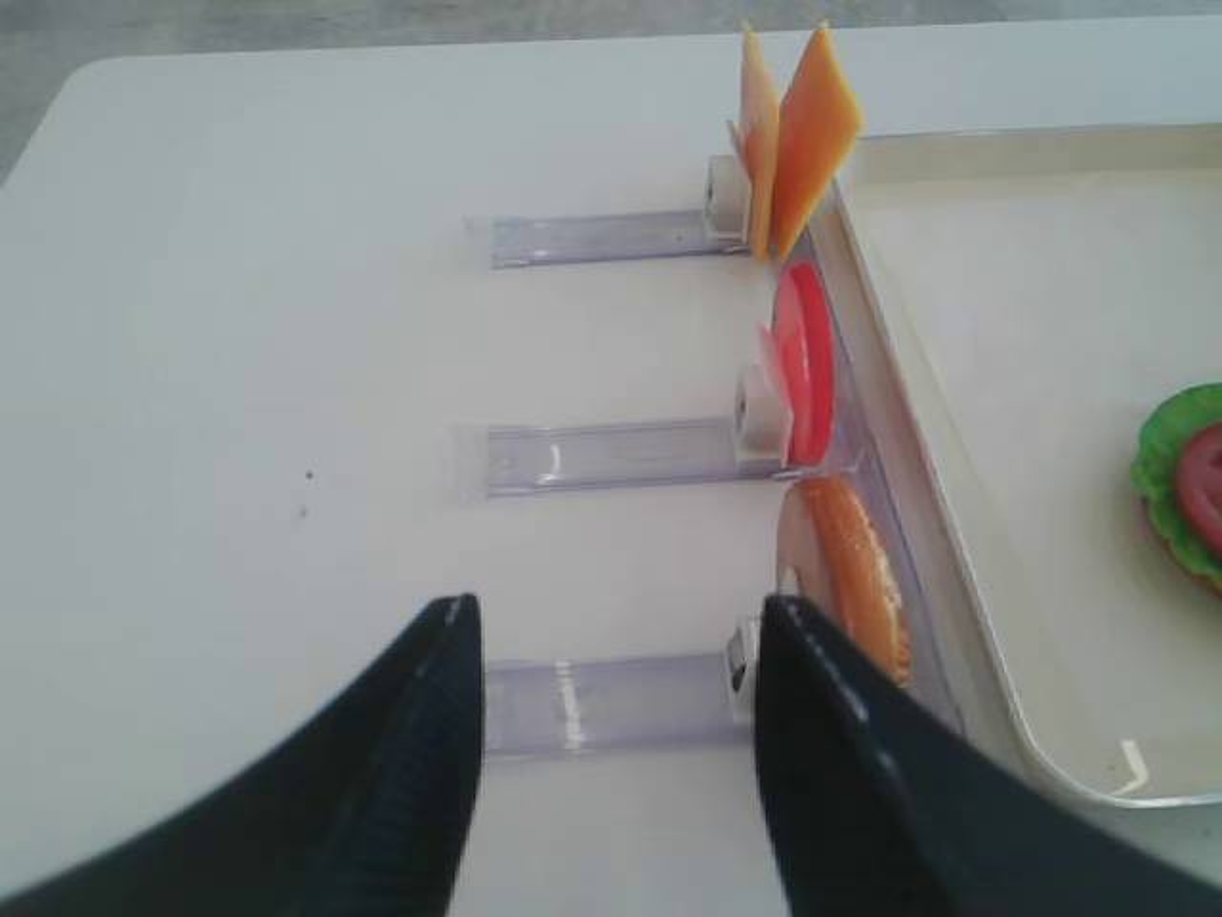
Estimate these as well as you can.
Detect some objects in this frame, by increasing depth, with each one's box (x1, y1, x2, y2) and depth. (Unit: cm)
- toy bread slice: [777, 476, 913, 688], 26.8 cm
- clear plastic rail: [485, 653, 750, 757], 33.9 cm
- red toy tomato slice: [771, 262, 834, 466], 35.1 cm
- toy sandwich with lettuce: [1130, 382, 1222, 596], 37.1 cm
- orange toy cheese slice: [771, 23, 863, 260], 42.9 cm
- orange toy cheese slice: [737, 25, 781, 258], 43.1 cm
- white tray: [840, 124, 1222, 806], 46.5 cm
- clear plastic rail: [491, 210, 747, 267], 50.6 cm

